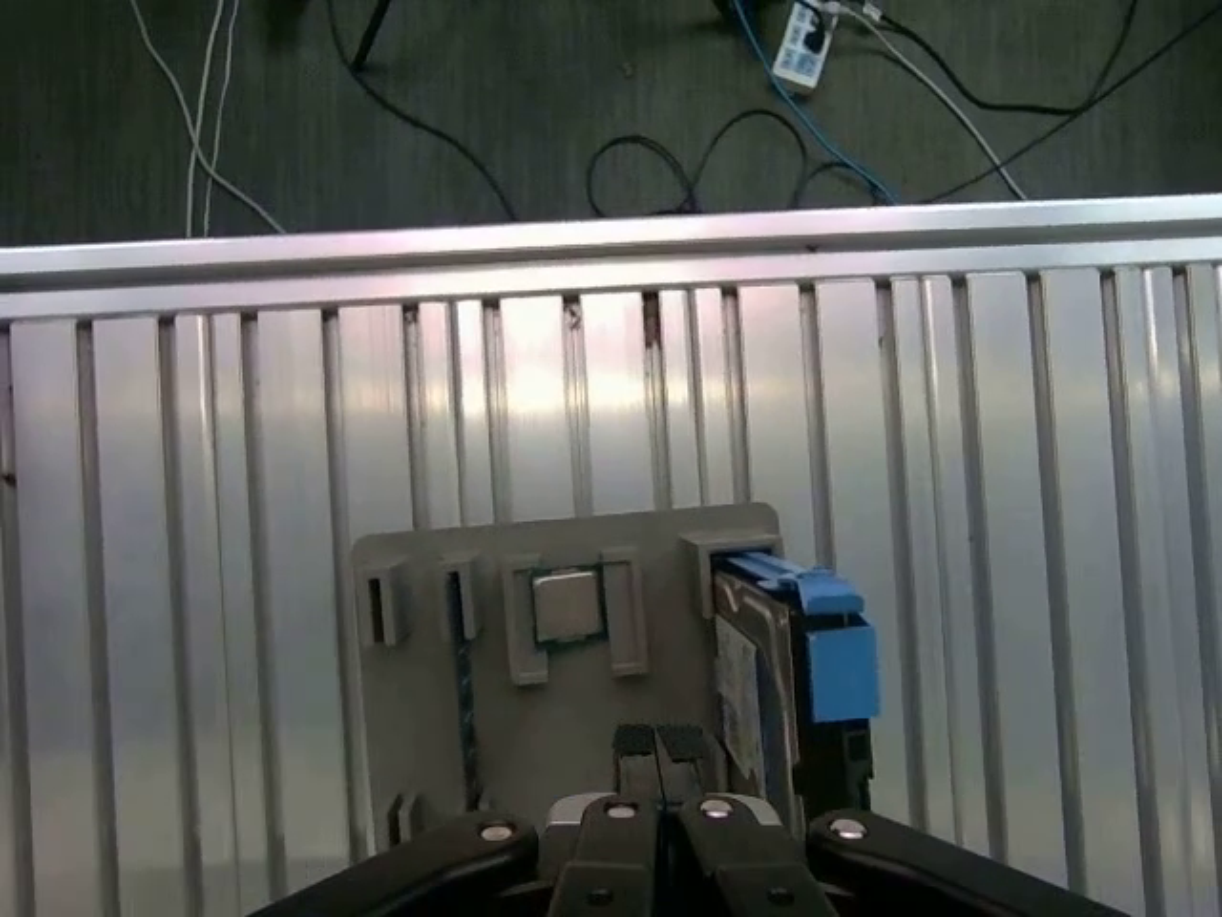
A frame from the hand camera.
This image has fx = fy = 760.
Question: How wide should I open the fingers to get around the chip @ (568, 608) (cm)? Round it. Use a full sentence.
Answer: Edge to edge, the chip @ (568, 608) spans 3 cm.

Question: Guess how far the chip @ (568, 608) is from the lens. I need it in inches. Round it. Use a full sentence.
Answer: The chip @ (568, 608) has a depth from the camera of 14 in.

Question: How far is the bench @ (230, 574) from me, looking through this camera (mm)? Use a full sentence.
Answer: From the lens, the bench @ (230, 574) is about 370 mm away.

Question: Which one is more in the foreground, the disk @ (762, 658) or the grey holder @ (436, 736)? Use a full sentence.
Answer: For the disk @ (762, 658) versus the grey holder @ (436, 736), closer to the camera is the disk.

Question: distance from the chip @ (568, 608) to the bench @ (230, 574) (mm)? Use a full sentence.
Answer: A straight line from the chip @ (568, 608) to the bench @ (230, 574) would be 168 mm long.

